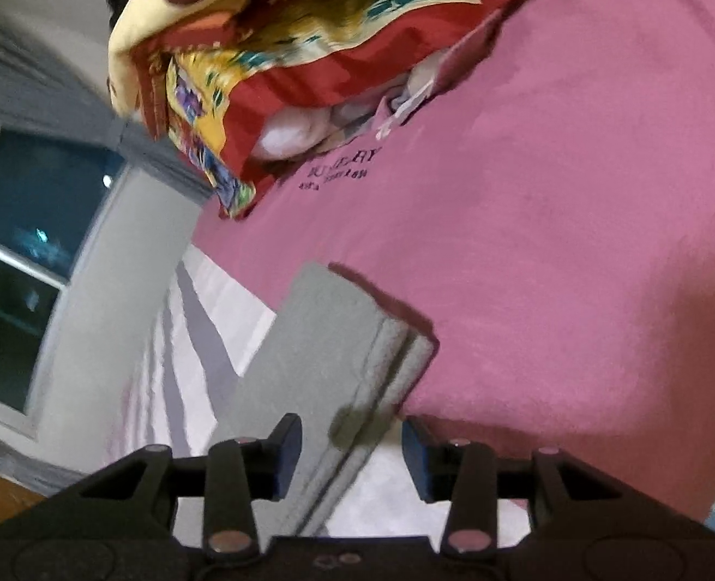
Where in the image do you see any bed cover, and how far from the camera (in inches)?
(580, 231), 5.6 in
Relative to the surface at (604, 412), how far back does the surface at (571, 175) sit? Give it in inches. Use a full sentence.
The distance from the camera to the surface at (571, 175) exceeds that to the surface at (604, 412) by 2.1 in.
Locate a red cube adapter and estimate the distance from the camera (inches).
I don't see a red cube adapter.
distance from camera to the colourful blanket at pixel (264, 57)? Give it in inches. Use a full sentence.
The picture puts the colourful blanket at pixel (264, 57) at a depth of 15.9 in.
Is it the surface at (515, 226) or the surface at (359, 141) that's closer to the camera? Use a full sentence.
Measured from the camera, the closer of the surface at (515, 226) and the surface at (359, 141) is the surface at (515, 226).
